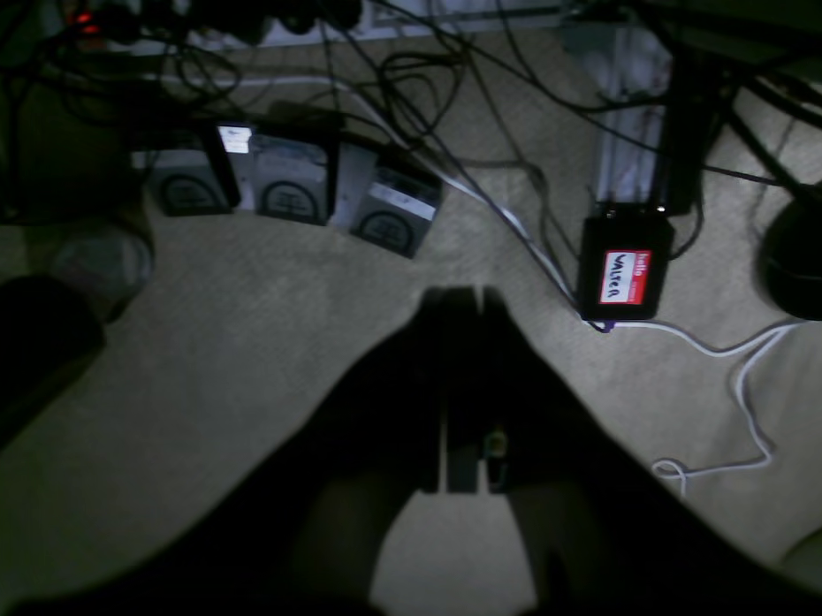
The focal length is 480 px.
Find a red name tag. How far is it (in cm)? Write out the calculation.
Pixel: (624, 273)
Endpoints: (621, 304), (628, 249)
Apparent size = √((628 - 621)² + (304 - 249)²) = 55 px
True size ≈ 6.9 cm
Distance from the camera = focal length × true size / apparent size = 480 × 6.9 / 55 = 60.2 cm
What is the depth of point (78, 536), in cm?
110.2
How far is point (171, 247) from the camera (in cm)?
65.7
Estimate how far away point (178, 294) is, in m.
0.702
